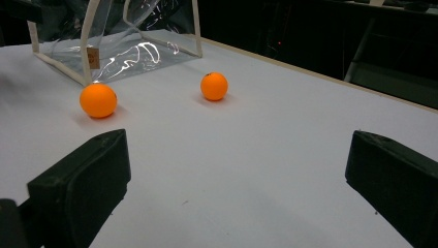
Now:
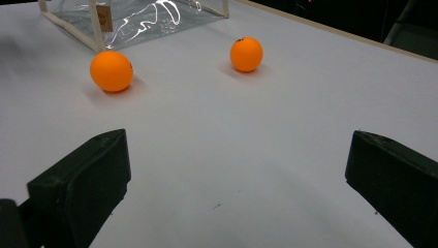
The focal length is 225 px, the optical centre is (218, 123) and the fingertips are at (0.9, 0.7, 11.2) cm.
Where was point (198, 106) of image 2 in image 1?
[173, 128]
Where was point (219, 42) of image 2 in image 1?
[193, 78]
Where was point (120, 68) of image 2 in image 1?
[106, 97]
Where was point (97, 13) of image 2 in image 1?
[87, 54]
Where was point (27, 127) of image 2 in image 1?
[20, 147]
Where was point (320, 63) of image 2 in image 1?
[278, 93]
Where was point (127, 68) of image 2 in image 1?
[112, 98]
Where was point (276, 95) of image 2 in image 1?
[239, 118]
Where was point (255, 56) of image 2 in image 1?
[221, 87]
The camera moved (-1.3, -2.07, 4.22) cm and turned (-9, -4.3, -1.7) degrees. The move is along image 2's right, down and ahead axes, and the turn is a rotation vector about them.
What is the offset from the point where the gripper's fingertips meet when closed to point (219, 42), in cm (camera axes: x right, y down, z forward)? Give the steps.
Same point in image 1: (193, 78)
Lens distortion: small
With the camera's turn undone = (193, 78) rotated by (9, 4.3, 1.7) degrees = (211, 40)
Parallax in x = 211 - 219 = -8 px, too small to triangulate
Depth by eye ≈ 34.1 cm
Right of the camera = (x - centre x) × depth / focal length = (219 - 218) × 34.1 / 225 = 0.2 cm
Down from the camera = (y - centre y) × depth / focal length = (42 - 123) × 34.1 / 225 = -12.3 cm
From the fingertips = (right, down, depth) - fingertips = (0.2, -12.3, 34.1) - (0.9, 0.7, 11.2) = (-0.7, -13.0, 22.9) cm
Between the fingers? no
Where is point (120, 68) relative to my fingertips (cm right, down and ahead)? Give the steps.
Same point in image 1: (106, 97)
Lens distortion: small
With the camera's turn undone = (106, 97) rotated by (9, 4.3, 1.7) degrees = (125, 59)
Parallax in y = 59 - 68 = -9 px, too small to triangulate
Depth by eye ≈ 21.6 cm
Right of the camera ≈ -9.5 cm
Down from the camera ≈ -5.4 cm
From the fingertips = (right, down, depth) - fingertips = (-9.5, -5.4, 21.6) - (0.9, 0.7, 11.2) = (-10.4, -6.1, 10.4) cm
Between the fingers? no
